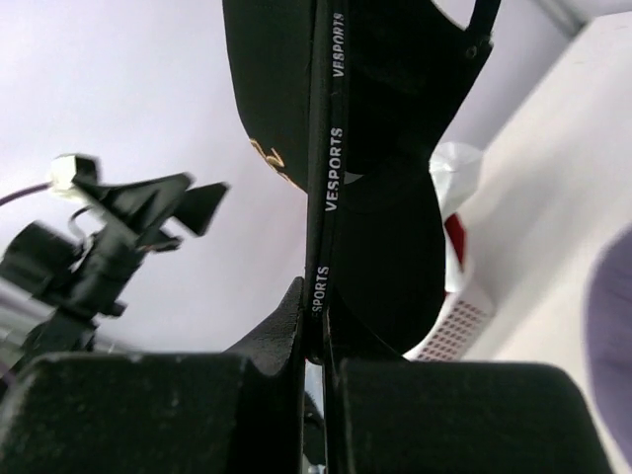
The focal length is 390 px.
The point at (285, 252) and the point at (600, 88) differ in depth, and the closer of them is the point at (600, 88).
The point at (41, 249) appears at a camera distance of 41.7 cm.
The point at (490, 354) sits 48.3 cm from the camera.
